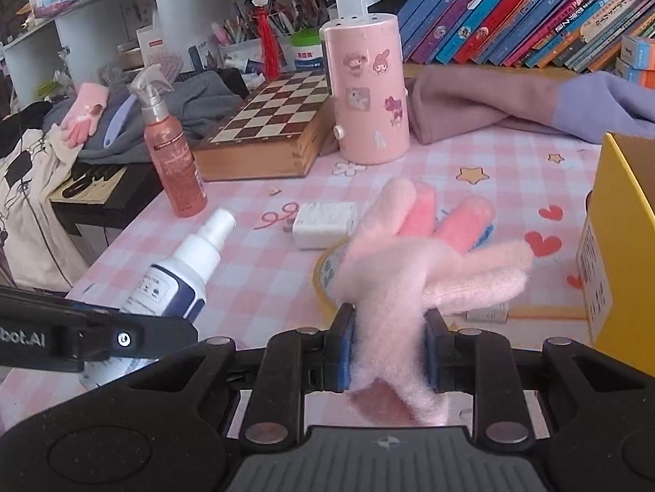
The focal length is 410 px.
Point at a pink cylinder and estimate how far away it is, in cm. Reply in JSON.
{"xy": [361, 48], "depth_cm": 39.7}
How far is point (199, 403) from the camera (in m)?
0.062
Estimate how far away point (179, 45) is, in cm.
72.5
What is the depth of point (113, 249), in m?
0.397
